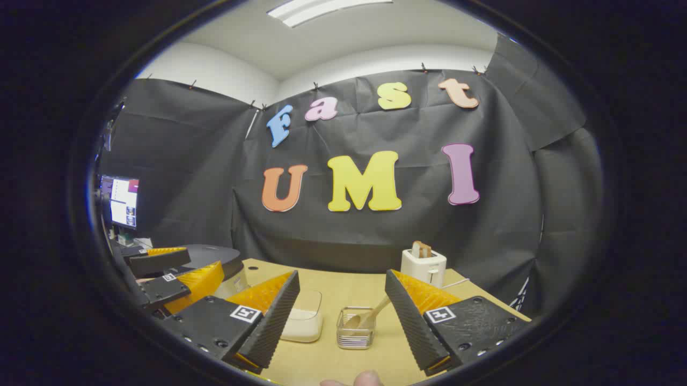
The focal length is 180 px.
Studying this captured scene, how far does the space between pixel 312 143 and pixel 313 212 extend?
1.520 ft

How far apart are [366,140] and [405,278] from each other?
85.0 cm

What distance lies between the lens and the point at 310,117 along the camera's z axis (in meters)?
1.028

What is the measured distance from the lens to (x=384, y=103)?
2.668ft

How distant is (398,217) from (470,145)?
0.533 meters

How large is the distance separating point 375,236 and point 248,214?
852 mm

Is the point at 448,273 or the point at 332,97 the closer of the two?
the point at 448,273

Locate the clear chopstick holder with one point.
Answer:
[355,334]

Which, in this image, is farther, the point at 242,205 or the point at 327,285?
the point at 242,205

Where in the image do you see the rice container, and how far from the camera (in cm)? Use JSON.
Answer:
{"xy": [305, 321], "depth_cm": 30.4}

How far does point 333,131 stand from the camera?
92.6 cm

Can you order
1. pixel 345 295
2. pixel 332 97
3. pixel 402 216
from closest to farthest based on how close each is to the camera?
pixel 345 295 < pixel 402 216 < pixel 332 97

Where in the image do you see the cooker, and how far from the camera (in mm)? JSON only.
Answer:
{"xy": [214, 257], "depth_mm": 358}

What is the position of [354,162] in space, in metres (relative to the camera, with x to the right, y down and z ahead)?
(0.062, -0.266, 0.847)

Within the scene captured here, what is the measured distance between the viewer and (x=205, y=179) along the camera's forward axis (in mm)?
952

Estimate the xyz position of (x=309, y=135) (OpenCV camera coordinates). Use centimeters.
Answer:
(-19.8, -52.1, 99.7)

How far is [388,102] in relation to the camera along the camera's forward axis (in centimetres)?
80.3

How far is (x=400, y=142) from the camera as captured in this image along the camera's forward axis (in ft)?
2.498

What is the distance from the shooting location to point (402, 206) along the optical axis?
0.736 metres

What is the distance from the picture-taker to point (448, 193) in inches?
25.92
